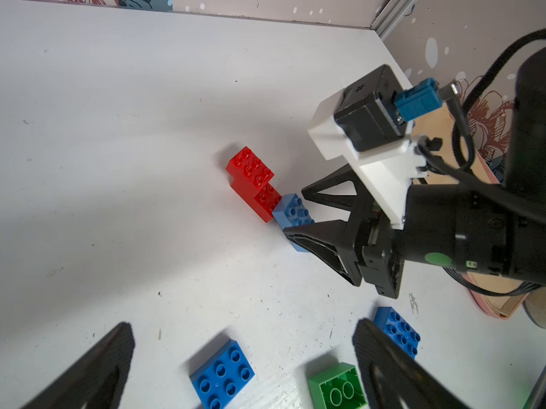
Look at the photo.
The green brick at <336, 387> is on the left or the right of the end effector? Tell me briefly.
Right, no doubt.
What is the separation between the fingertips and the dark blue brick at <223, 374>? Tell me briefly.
Something like 5.5 in.
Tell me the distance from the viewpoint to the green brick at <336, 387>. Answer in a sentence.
I'd say 9.1 in.
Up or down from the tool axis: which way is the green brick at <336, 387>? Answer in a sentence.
In the end effector's frame, pointing straight at the green brick at <336, 387> requires the gripper to move down.
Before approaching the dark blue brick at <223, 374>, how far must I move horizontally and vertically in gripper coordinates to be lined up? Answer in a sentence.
It's 0.6 in to the left and 5.1 in down in the gripper's frame.
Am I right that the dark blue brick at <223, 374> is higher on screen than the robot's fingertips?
No.
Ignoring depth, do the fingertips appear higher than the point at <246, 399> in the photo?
Yes.
